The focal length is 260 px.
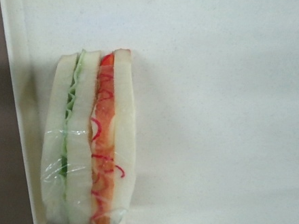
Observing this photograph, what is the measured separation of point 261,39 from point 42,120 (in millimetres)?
167

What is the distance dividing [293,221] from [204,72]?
15.5cm

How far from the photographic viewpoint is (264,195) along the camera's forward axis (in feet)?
0.736

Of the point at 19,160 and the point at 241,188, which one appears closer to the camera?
the point at 19,160

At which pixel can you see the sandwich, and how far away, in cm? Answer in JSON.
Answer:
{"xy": [93, 161], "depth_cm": 12.7}

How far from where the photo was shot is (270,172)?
0.721ft

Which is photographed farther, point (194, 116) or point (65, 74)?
point (194, 116)

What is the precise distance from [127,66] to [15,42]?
7.9 cm

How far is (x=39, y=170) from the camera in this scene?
0.643ft

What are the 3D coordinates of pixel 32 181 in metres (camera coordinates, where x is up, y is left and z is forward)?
(-0.055, 0.092, 0.198)

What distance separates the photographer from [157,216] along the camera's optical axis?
0.714 feet

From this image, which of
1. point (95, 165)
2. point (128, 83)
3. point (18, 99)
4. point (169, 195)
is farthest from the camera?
point (169, 195)

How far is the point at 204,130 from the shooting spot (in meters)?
0.205

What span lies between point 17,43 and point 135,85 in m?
0.086

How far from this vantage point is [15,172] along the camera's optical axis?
0.196m

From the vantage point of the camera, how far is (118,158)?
0.432ft

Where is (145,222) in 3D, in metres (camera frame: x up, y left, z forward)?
(-0.093, 0.004, 0.218)

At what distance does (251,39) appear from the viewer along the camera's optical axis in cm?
19.3
